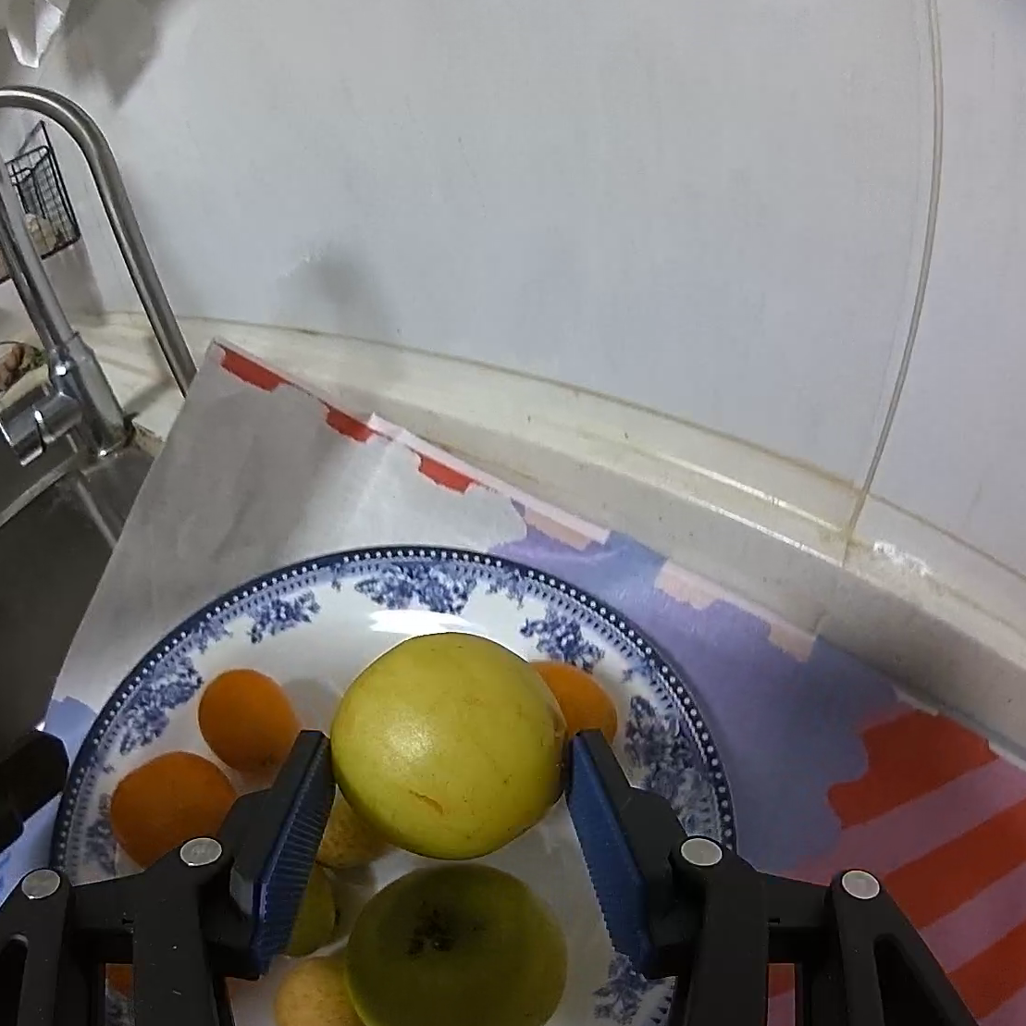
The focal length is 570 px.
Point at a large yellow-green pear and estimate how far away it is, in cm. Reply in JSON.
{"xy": [446, 744], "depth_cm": 10.0}
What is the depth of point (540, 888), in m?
0.137
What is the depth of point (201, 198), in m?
0.257
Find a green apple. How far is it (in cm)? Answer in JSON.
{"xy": [454, 964], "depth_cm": 9.4}
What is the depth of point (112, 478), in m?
0.375
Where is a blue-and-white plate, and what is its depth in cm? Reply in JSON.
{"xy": [672, 738], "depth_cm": 15.3}
